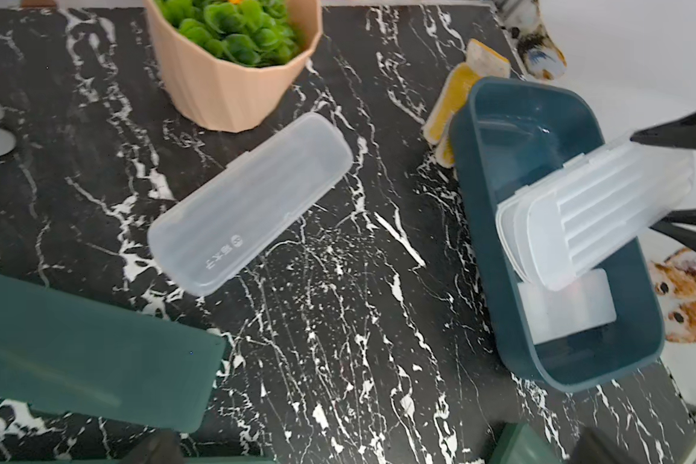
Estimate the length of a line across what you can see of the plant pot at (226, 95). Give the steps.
Real size ≈ 13.8 cm
Edges: (151, 38), (319, 1)
Size in pixels = √((319 − 151)² + (38 − 1)²) = 172 px
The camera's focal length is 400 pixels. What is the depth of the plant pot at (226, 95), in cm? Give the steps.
Distance = focal length × real size / size in pixels = 400 × 13.8 / 172 = 32.1 cm
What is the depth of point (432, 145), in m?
0.53
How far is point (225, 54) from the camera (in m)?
0.30
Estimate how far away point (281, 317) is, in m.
0.38
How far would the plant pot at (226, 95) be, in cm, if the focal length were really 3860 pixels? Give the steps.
Distance = focal length × real size / size in pixels = 3860 × 13.8 / 172 = 309.7 cm
